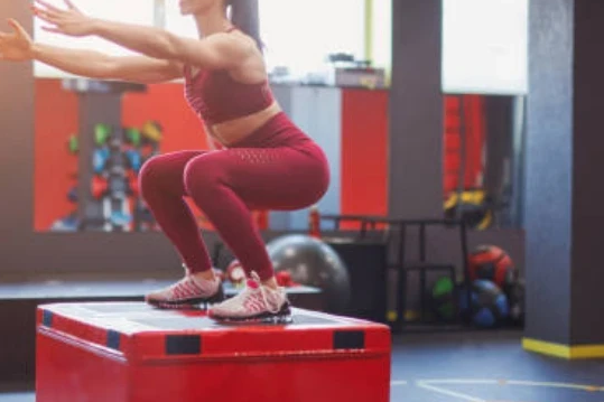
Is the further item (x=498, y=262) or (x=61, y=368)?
(x=498, y=262)

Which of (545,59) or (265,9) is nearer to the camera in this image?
(545,59)

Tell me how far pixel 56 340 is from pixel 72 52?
909 millimetres

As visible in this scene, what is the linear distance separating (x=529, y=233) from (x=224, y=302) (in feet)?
16.1

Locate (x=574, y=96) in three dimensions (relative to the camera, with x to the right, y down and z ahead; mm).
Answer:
(1654, -635, 7677)

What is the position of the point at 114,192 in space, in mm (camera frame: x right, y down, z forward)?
(-1314, -63, 8670)

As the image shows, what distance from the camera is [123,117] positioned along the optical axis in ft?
28.6

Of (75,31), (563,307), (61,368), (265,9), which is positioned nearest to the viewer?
(75,31)

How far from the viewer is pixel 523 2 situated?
10297 millimetres

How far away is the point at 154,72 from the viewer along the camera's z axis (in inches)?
143

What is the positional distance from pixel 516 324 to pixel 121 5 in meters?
3.73

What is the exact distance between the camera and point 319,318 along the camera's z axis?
3.59m

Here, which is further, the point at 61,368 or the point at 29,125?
the point at 29,125

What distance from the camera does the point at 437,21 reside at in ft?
31.9

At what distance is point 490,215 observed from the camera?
9.90m

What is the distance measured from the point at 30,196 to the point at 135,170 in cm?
76

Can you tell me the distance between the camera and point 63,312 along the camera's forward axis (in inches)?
148

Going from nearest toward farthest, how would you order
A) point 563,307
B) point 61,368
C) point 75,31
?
point 75,31 < point 61,368 < point 563,307

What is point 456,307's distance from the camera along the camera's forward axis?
9.37 metres

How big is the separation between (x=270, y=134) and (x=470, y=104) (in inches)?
256

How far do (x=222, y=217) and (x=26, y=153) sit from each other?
528 centimetres

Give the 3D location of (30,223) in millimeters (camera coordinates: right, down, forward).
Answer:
(-1854, 154, 8410)

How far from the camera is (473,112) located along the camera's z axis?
32.3 ft
